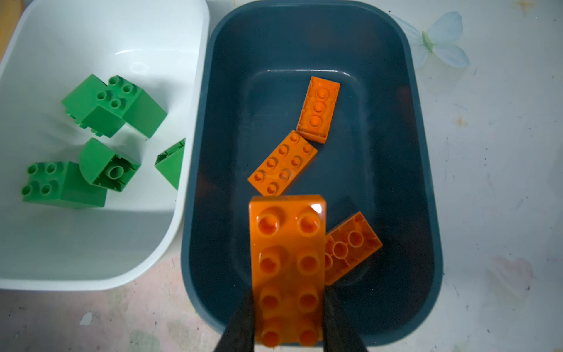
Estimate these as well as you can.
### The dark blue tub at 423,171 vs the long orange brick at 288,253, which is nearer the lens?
the long orange brick

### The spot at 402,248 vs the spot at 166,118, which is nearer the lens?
the spot at 402,248

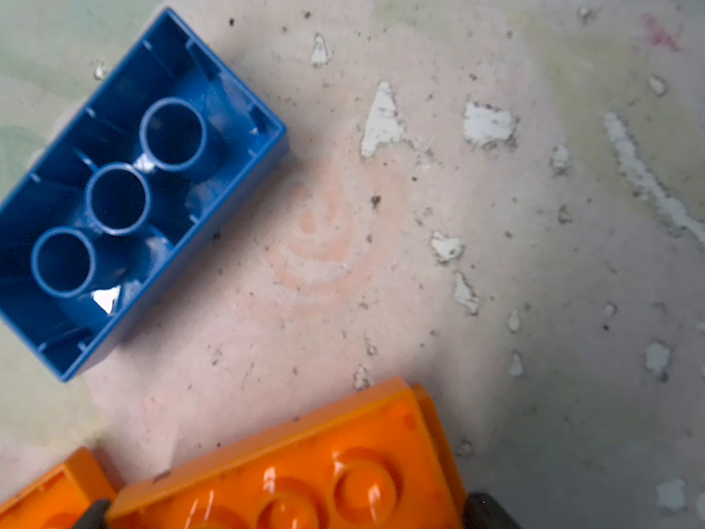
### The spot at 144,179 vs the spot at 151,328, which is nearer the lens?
the spot at 144,179

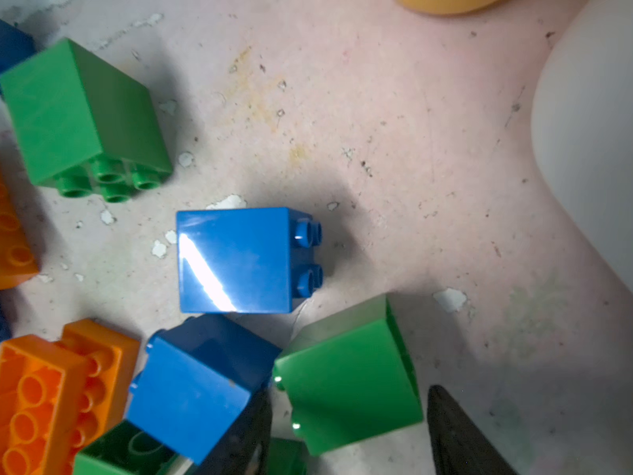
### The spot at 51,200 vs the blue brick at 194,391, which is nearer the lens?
the blue brick at 194,391

